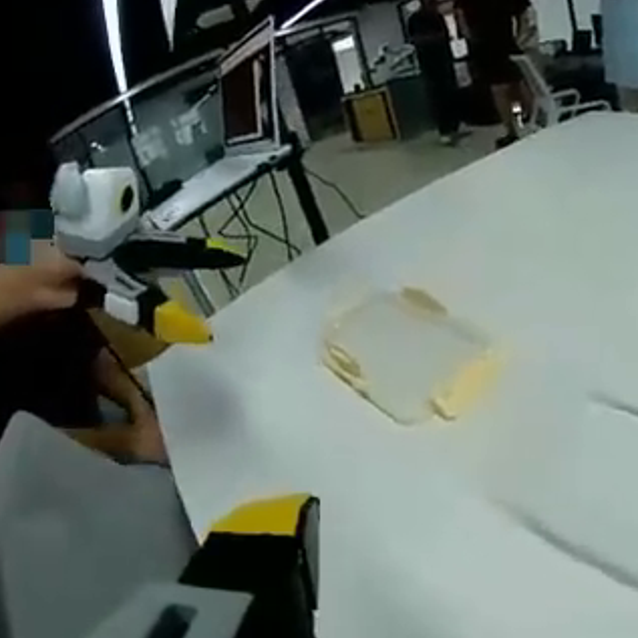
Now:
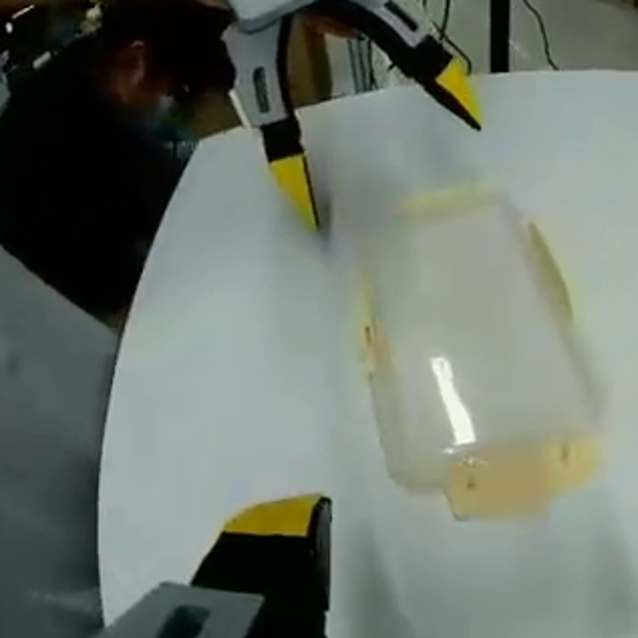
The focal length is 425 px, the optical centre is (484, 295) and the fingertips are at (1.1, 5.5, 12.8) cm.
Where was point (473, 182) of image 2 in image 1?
[361, 295]
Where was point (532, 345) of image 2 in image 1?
[436, 337]
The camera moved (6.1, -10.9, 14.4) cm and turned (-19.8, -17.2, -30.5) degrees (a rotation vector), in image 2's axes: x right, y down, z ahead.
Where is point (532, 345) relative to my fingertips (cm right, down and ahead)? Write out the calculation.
Match in image 1: (436, 337)
Lens distortion: small
Corrected for the turn = (436, 337) rotated by (19.8, 17.2, 30.5) degrees = (585, 197)
Parallax in y = 197 - 345 = -148 px
Pixels from centre = 197 - 295 = -98 px
Depth = (focal length * move down - pixels from centre * move ahead) / parallax = (425 * (-10.9) - (-98) * 14.4) / (-148) = (-4632.5 - (-1411.2)) / (-148) = -3221.3 / (-148) = 21.8 cm
Right of the camera = (x - centre x) * depth / focal length = (532 - 484) * 21.8 / 425 = 2.5 cm
Down from the camera = (y - centre y) * depth / focal length = (345 - 295) * 21.8 / 425 = 2.6 cm
From the fingertips = (right, down, depth) - fingertips = (2.5, 2.6, 21.8) - (1.1, 5.5, 12.8) = (1.4, -2.9, 9.0) cm
Would the fingertips close on that exact spot? no
